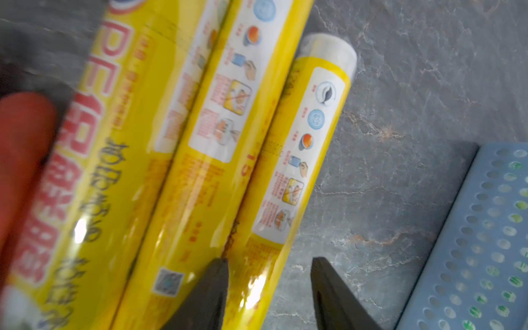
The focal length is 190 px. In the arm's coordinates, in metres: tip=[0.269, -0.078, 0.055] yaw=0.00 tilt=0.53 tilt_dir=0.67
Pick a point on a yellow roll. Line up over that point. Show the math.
Yellow roll: at (239, 94)
Going straight down, the gripper lands at: (263, 265)
Gap right in the image ≈ -0.011 m
Gap up in the image ≈ 0.080 m
Image right, in the arm's axes = (cos(yaw), sin(yaw)) = (cos(0.00), sin(0.00)) = (1.000, 0.000)
Image up, in the arm's axes = (-sin(yaw), cos(yaw)) = (0.000, 1.000)
Move = gap right * image right + gap up * image up = -0.011 * (1.000, 0.000) + 0.080 * (0.000, 1.000) = (-0.011, 0.080) m
Goal = tip + move = (0.269, -0.078) + (-0.011, 0.080) = (0.258, 0.002) m
Length of the move = sqrt((-0.011)^2 + 0.080^2) = 0.081 m
Lined up before the move (within 0.02 m)? 0.081 >= 0.02, so no
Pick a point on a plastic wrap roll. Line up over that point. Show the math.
Plastic wrap roll: at (88, 217)
Going straight down, the gripper lands at: (263, 265)
Gap right in the image ≈ -0.068 m
Gap up in the image ≈ 0.037 m
Image right, in the arm's axes = (cos(yaw), sin(yaw)) = (cos(0.00), sin(0.00)) = (1.000, 0.000)
Image up, in the arm's axes = (-sin(yaw), cos(yaw)) = (0.000, 1.000)
Move = gap right * image right + gap up * image up = -0.068 * (1.000, 0.000) + 0.037 * (0.000, 1.000) = (-0.068, 0.037) m
Goal = tip + move = (0.269, -0.078) + (-0.068, 0.037) = (0.201, -0.041) m
Length of the move = sqrt((-0.068)^2 + 0.037^2) = 0.077 m
Lined up before the move (within 0.02 m)? 0.077 >= 0.02, so no
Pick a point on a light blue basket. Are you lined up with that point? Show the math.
Light blue basket: at (470, 292)
Going straight down, the gripper lands at: (263, 265)
Gap right in the image ≈ 0.237 m
Gap up in the image ≈ -0.095 m
Image right, in the arm's axes = (cos(yaw), sin(yaw)) = (cos(0.00), sin(0.00)) = (1.000, 0.000)
Image up, in the arm's axes = (-sin(yaw), cos(yaw)) = (0.000, 1.000)
Move = gap right * image right + gap up * image up = 0.237 * (1.000, 0.000) + (-0.095) * (0.000, 1.000) = (0.237, -0.095) m
Goal = tip + move = (0.269, -0.078) + (0.237, -0.095) = (0.506, -0.173) m
Length of the move = sqrt(0.237^2 + (-0.095)^2) = 0.255 m
Lined up (within 0.02 m)? 0.255 >= 0.02, so no
